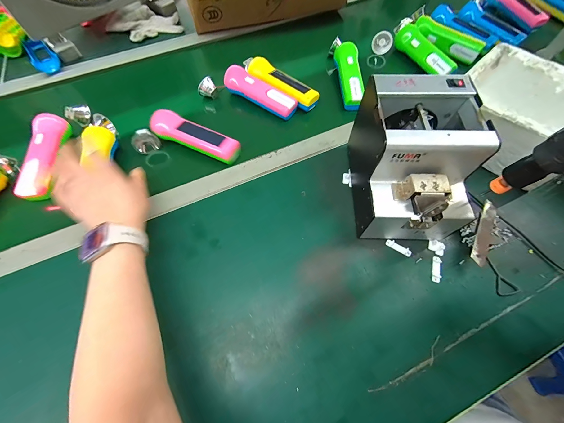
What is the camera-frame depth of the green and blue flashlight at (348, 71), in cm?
51.1
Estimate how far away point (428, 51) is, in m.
0.527
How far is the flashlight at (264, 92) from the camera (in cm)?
49.4
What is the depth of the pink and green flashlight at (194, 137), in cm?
43.7
